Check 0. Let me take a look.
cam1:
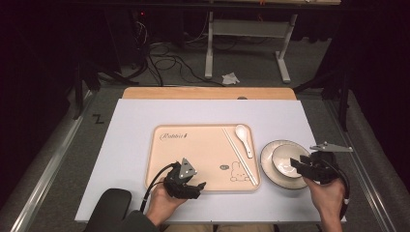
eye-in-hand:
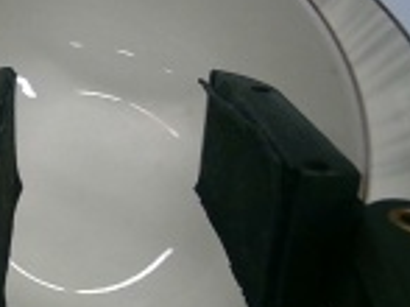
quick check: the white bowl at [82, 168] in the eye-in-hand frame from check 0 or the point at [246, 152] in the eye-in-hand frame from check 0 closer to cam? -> the point at [246, 152] in the eye-in-hand frame from check 0
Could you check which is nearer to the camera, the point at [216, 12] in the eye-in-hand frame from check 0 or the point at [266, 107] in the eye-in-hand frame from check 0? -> the point at [266, 107] in the eye-in-hand frame from check 0
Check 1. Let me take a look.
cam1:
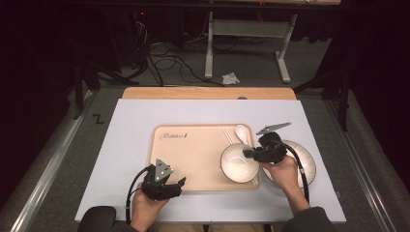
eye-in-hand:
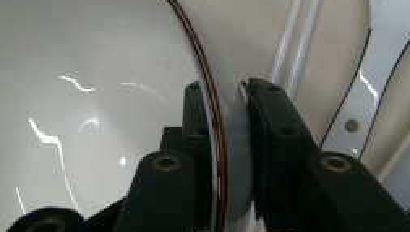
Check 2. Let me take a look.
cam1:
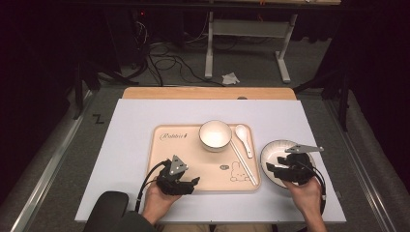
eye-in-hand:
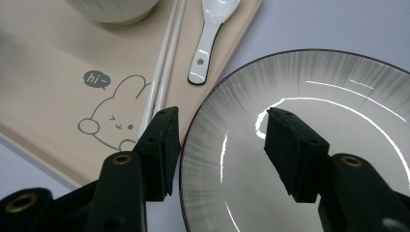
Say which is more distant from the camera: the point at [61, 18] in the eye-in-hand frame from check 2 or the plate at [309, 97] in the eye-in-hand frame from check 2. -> the point at [61, 18] in the eye-in-hand frame from check 2
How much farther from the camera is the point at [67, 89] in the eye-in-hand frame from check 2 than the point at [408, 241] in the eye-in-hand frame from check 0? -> 13.0 cm
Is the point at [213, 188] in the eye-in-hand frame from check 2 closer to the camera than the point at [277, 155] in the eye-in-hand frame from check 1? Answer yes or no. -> no
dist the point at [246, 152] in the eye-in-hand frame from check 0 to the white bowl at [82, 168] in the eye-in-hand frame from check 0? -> roughly 10.5 cm
